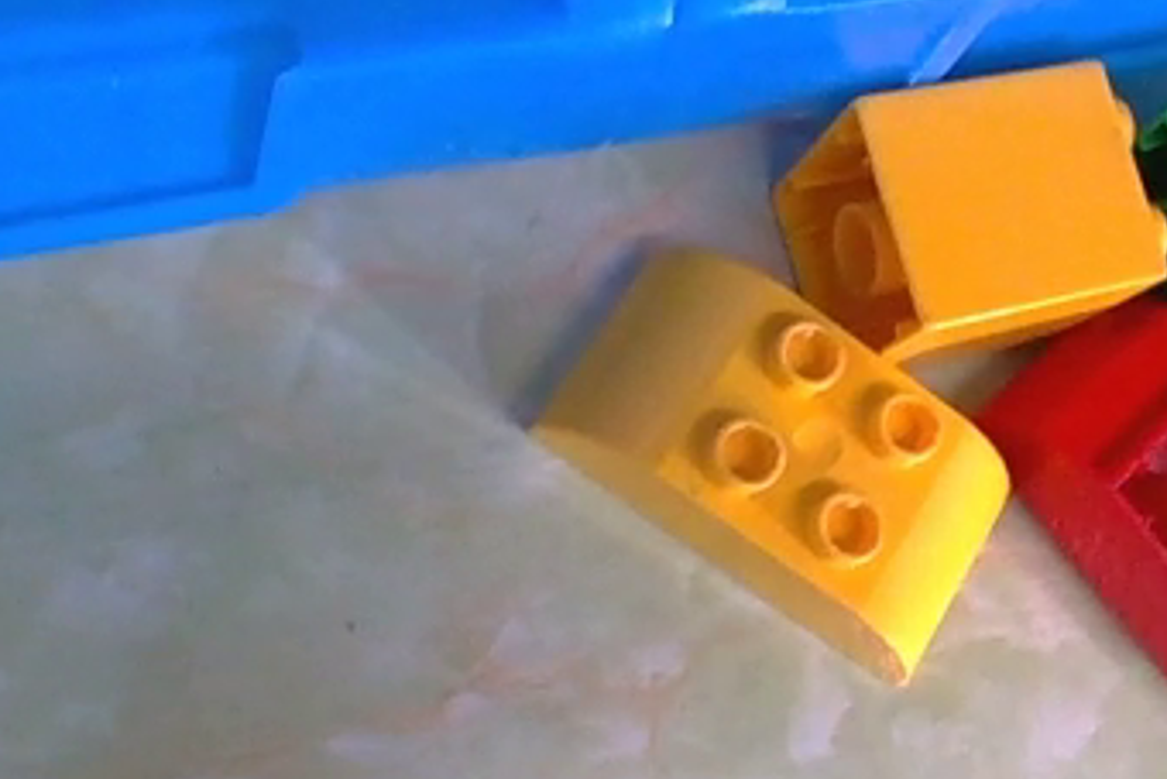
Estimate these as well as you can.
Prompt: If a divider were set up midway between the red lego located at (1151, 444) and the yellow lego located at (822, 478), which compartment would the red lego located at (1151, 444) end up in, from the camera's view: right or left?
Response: Right

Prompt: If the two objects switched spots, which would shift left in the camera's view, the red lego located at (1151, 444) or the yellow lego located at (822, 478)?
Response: The red lego

